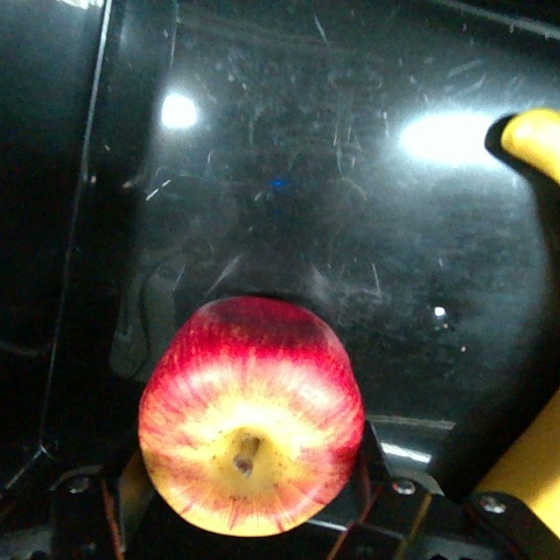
Q1. Estimate how far from the lens the apple is. (Unit: m)
A1. 0.127 m

Q2. How much is the width of the apple in m?
A2. 0.067 m

